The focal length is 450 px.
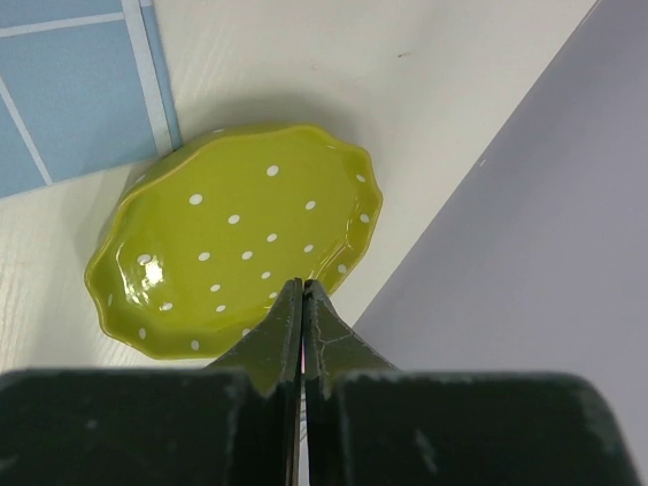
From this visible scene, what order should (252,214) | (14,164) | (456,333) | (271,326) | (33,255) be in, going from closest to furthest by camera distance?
(271,326), (14,164), (33,255), (252,214), (456,333)

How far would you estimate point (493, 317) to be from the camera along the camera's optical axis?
17.67 inches

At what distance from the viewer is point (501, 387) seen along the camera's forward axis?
3.4cm

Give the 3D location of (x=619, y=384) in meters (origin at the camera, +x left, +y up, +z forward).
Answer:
(-0.240, -0.115, 0.371)

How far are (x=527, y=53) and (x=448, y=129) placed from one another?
0.076 m

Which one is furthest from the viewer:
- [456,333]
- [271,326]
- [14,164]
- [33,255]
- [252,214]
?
[456,333]

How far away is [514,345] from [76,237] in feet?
1.262

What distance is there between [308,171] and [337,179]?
0.081 ft

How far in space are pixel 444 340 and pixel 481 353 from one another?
0.142ft

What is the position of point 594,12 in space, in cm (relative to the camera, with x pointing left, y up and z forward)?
(-20.3, 17.3, 33.6)

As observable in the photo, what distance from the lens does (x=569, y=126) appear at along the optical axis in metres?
0.401

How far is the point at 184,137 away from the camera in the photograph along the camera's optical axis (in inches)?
8.97

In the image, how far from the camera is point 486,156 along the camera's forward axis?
0.394 meters

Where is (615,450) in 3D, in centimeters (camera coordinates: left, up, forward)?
(-2.0, -1.5, 3.2)

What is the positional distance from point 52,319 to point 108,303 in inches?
1.73

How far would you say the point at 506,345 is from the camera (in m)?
0.439

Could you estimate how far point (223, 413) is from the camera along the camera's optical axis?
1.28 inches

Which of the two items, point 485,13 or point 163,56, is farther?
point 485,13

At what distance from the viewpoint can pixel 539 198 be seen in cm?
41.9

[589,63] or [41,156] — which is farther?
[589,63]

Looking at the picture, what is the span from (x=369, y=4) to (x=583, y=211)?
0.275 meters

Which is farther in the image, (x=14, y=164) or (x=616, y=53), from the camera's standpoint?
(x=616, y=53)

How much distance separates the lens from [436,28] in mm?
266
